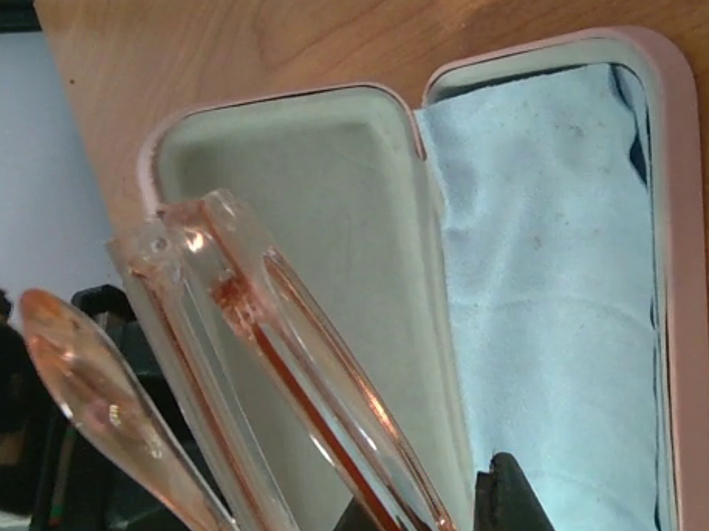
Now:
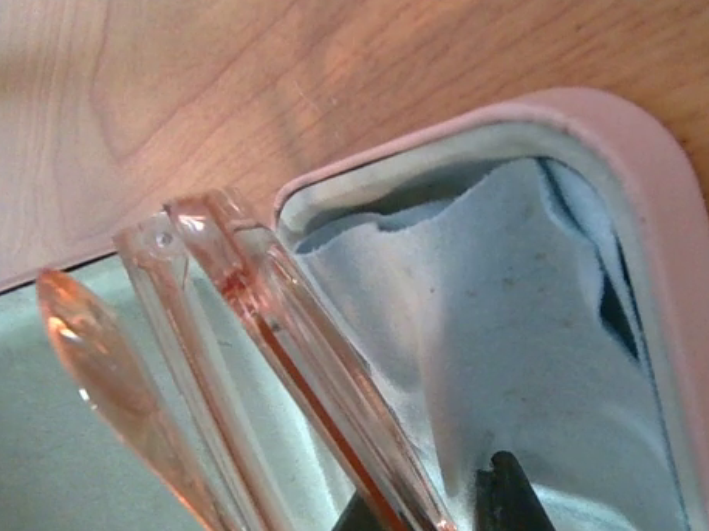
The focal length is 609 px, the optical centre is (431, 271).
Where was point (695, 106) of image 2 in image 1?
[680, 31]
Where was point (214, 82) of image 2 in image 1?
[371, 10]
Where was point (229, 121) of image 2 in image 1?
[378, 38]
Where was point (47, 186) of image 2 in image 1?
[186, 94]
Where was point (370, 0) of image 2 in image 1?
out of view
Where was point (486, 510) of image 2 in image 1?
on the gripper
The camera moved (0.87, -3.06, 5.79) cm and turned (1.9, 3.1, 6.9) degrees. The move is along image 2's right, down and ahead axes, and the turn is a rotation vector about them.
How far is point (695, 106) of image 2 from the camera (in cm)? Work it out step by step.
In image 1: (680, 31)
Lens distortion: small
With the camera's turn undone = (680, 31) rotated by (-1.9, -3.1, -6.9) degrees = (611, 33)
Shift in x = 611 - 695 = -84 px
Pixels from centre = 611 - 431 = 180 px
Depth = (focal length * move right - pixels from centre * move ahead) / shift = (609 * 0.87 - 180 * 5.79) / (-84) = (529.83 - 1042.2) / (-84) = -512.37 / (-84) = 6.1 cm
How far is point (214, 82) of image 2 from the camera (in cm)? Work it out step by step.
In image 1: (371, 10)
Lens distortion: small
With the camera's turn undone = (371, 10) rotated by (-1.9, -3.1, -6.9) degrees = (309, 42)
Shift in x = 309 - 214 = 95 px
Pixels from centre = 309 - 431 = -122 px
Depth = (focal length * move right - pixels from centre * move ahead) / shift = (609 * 0.87 - (-122) * 5.79) / 95 = (529.83 - (-706.38)) / 95 = 1236.21 / 95 = 13.0 cm
